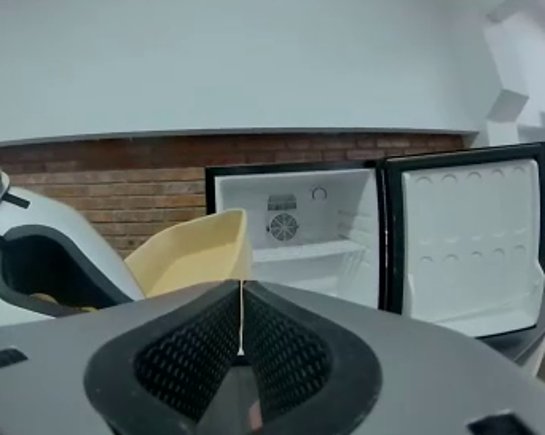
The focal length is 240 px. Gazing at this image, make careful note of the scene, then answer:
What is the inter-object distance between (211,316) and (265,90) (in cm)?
96.5

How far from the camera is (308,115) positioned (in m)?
0.94

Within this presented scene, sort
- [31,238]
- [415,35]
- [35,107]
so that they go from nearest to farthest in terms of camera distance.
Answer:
1. [31,238]
2. [35,107]
3. [415,35]

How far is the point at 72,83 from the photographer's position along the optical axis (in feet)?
2.28

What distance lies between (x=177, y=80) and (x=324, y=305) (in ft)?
3.23

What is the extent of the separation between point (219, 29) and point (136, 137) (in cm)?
60.5

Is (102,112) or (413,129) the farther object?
(413,129)

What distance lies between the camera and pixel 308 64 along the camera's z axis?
0.91 metres

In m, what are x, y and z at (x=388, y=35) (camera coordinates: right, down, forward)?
(0.653, -0.931, 0.997)

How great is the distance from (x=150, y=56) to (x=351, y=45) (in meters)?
0.94

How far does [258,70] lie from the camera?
86.8cm

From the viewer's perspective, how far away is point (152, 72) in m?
0.77

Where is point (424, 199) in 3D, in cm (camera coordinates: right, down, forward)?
(33.8, -2.6, 49.7)

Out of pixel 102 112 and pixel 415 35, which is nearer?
pixel 102 112

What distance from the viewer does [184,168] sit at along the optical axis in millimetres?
976

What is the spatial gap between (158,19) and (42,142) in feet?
2.47

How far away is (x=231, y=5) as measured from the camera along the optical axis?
0.80 meters

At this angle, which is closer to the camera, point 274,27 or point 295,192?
point 295,192

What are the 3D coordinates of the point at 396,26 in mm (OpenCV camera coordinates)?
(729, -1017, 1004)

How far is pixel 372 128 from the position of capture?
40.65 inches

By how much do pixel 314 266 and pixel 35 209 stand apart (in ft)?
2.12

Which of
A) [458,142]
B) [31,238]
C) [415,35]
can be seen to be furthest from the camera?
[458,142]

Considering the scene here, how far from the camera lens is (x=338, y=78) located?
95.6cm
